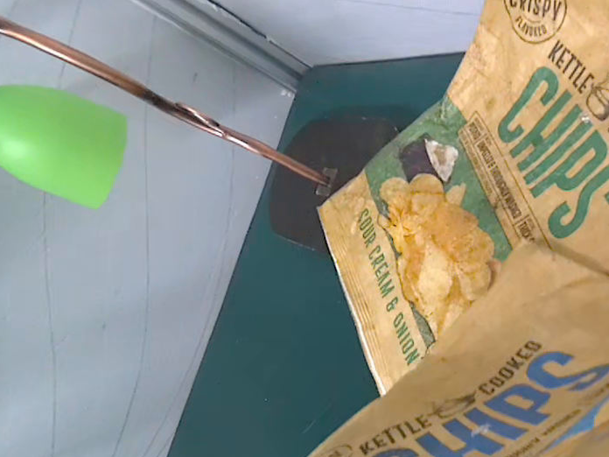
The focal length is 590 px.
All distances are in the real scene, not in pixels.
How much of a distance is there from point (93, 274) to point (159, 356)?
0.116 metres

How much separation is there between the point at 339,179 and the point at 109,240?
27.6cm

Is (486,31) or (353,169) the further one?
(353,169)

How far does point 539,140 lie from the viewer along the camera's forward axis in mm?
351

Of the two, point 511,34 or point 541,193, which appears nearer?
point 541,193

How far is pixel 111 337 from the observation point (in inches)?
27.10

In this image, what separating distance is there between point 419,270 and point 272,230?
279mm

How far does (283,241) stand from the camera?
2.120 feet

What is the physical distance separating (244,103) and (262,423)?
1.130 feet

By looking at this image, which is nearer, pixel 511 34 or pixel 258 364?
pixel 511 34

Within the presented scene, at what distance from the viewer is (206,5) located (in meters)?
0.655

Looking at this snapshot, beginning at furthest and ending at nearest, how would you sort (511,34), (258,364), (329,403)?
(258,364) > (329,403) > (511,34)

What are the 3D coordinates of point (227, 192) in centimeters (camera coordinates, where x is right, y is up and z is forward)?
(-8.2, 3.7, 72.0)

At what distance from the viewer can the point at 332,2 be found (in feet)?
1.719

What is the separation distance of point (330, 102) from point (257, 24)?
109 millimetres

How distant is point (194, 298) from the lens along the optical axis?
2.361 ft

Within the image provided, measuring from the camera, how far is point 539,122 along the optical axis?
0.354 m

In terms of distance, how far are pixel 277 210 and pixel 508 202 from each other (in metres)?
0.327

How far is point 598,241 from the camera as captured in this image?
30.2 cm

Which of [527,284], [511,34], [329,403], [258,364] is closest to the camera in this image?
[527,284]

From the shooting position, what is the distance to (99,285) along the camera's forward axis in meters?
0.676

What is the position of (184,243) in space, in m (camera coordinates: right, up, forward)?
(-0.131, -0.019, 0.706)

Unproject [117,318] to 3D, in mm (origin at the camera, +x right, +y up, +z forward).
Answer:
(-201, -96, 689)
